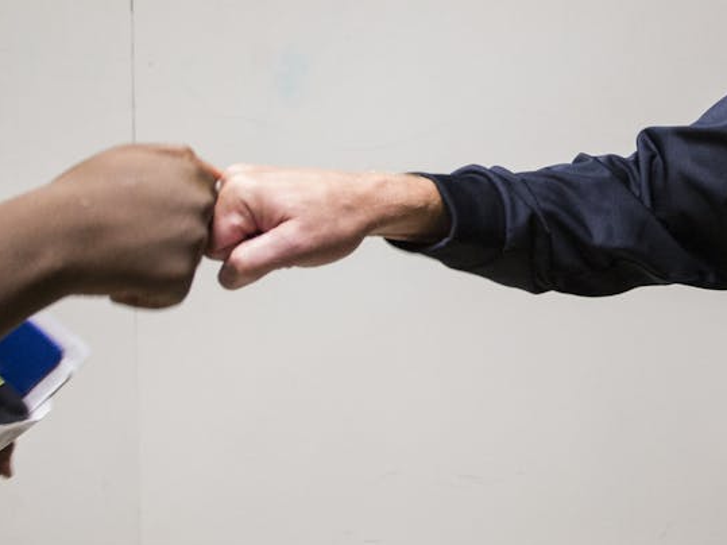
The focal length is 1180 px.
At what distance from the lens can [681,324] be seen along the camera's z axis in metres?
2.55

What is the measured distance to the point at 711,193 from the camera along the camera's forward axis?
4.69 feet

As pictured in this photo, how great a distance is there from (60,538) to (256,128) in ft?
3.06

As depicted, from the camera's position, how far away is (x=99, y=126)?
2456 mm

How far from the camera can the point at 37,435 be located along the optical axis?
8.33 feet

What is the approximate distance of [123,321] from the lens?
8.21ft

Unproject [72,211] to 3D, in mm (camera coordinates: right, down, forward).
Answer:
(-178, -40, 771)

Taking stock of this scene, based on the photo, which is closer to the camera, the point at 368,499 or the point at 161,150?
the point at 161,150

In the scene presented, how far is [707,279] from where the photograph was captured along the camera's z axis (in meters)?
1.49

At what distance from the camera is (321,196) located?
1356 millimetres

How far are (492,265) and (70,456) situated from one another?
1413 millimetres

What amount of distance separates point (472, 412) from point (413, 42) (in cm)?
80

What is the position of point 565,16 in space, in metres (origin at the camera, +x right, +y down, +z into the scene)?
(0.43, -0.54, 2.44)

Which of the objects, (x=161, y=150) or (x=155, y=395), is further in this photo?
(x=155, y=395)

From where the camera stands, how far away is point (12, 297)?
0.73m

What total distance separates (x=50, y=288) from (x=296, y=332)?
5.84 ft

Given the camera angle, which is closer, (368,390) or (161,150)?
(161,150)

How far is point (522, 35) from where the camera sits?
8.01ft

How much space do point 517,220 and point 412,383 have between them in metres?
1.18

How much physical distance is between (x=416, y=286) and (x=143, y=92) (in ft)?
2.23

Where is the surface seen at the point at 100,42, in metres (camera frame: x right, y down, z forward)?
(-0.52, -0.46, 2.42)
